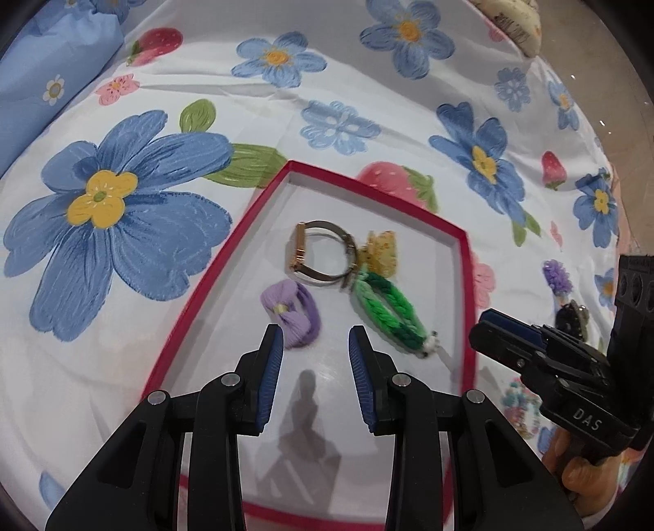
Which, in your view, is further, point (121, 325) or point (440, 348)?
point (440, 348)

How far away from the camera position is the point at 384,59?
29.9cm

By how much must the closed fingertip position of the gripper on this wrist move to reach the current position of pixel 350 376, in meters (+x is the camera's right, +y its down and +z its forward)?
(0.025, 0.042, 0.036)

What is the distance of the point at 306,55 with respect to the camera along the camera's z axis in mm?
295

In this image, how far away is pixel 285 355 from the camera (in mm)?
165

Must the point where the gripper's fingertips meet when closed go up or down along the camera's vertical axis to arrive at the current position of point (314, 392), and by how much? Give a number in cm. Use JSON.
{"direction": "down", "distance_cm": 4.8}

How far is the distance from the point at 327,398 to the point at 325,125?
0.32 metres

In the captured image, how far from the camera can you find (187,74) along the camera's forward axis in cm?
26.1

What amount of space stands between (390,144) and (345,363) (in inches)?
11.66

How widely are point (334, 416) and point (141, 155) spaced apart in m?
0.30

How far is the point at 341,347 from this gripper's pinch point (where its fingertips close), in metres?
0.06

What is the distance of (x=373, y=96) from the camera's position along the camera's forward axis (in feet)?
1.09

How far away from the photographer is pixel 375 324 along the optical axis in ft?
0.63

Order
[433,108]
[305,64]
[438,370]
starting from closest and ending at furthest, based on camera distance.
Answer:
1. [438,370]
2. [305,64]
3. [433,108]

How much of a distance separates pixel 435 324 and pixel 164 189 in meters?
0.28

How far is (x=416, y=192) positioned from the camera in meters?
0.28

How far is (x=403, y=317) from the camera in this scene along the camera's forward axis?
19.6 cm

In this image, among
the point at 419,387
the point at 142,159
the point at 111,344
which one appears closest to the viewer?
the point at 419,387

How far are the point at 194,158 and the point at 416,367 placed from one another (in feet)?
0.93

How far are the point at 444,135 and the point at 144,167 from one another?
0.46 meters

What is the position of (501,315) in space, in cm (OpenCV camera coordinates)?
(13.0, 3.3, 13.9)

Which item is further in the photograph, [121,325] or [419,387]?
[121,325]

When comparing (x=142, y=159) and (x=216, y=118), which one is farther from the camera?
(x=216, y=118)

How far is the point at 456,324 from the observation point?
208mm

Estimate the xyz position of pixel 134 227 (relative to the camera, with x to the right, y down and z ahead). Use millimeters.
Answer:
(-153, -35, 172)

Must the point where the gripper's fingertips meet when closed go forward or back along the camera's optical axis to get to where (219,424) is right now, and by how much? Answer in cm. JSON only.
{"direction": "back", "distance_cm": 7.4}

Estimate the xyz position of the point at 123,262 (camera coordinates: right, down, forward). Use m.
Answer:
(-0.149, -0.005, 0.155)
